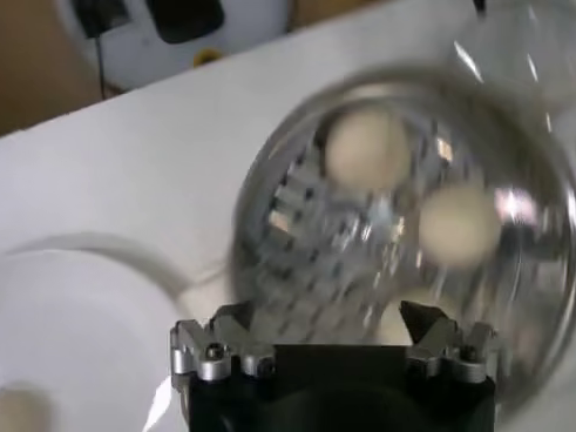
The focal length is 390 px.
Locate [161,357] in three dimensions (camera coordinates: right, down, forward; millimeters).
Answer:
(-156, 174, 481)

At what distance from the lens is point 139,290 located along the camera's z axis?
47.7cm

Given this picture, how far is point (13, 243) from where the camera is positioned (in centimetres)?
46.1

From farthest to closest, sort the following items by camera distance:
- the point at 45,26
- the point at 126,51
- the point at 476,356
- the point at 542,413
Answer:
the point at 45,26 > the point at 126,51 > the point at 542,413 > the point at 476,356

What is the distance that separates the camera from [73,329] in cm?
46.9

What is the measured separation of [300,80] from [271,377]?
425mm

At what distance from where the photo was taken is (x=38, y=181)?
463mm

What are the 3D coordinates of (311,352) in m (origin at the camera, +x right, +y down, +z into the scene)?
(0.010, 0.058, 0.162)

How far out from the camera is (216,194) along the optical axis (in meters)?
0.49

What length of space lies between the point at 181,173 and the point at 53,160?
0.14 meters

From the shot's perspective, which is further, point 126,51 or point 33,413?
point 126,51

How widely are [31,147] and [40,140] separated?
13 millimetres

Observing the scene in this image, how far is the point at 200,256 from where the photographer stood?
0.49 metres

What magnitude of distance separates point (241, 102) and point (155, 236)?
198 mm

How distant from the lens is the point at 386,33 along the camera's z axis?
1.674 ft

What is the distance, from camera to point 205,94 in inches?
19.08

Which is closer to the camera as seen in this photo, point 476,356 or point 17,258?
point 476,356

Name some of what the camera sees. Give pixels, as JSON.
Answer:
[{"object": "steamer", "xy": [318, 236]}]
